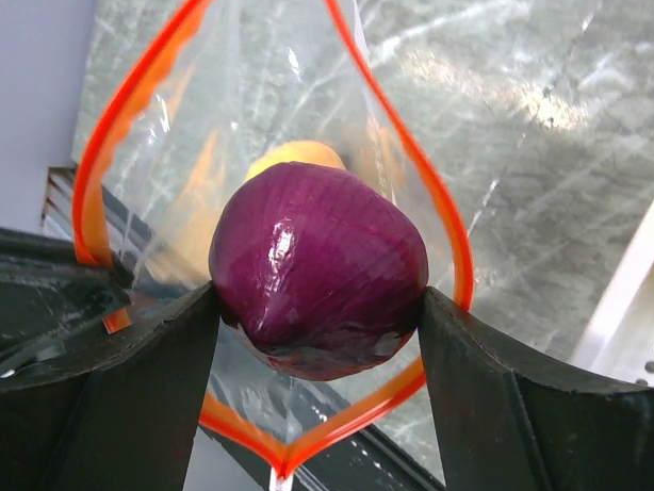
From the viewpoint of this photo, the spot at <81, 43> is 0.52 m away.
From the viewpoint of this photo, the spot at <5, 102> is 0.50 m away.
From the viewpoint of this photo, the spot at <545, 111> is 0.25 m away.
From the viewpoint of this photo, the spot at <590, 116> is 0.23 m away.
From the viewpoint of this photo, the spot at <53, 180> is 0.59 m away.
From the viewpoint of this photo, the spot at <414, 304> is 0.13 m away.
